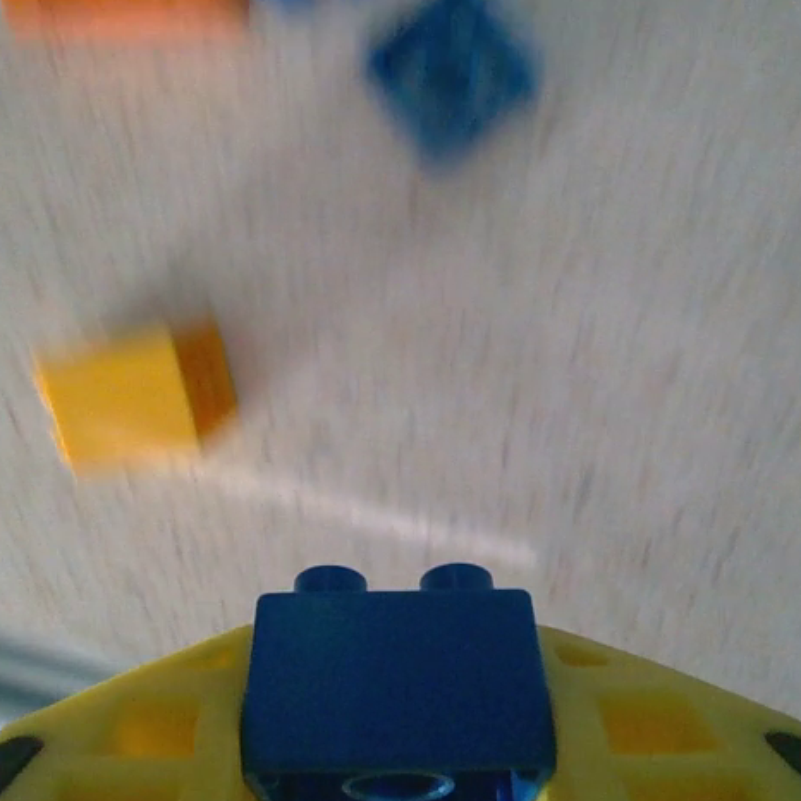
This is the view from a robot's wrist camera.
<question>Which way would a fan aimed from the blue brick near (449, 71) at the small yellow plastic studded brick near (140, 397) push the air, right or left as seen by the camera?</question>
<answer>left</answer>
<question>Suppose the blue brick near (449, 71) stays put and the small yellow plastic studded brick near (140, 397) is blown away from it. Would the small yellow plastic studded brick near (140, 397) drift to the right in the photo?</question>
<answer>no</answer>
<question>Tearing strips off a print of this image starting at its top, which of the small yellow plastic studded brick near (140, 397) or the blue brick near (449, 71) is torn away first?</question>
<answer>the blue brick</answer>
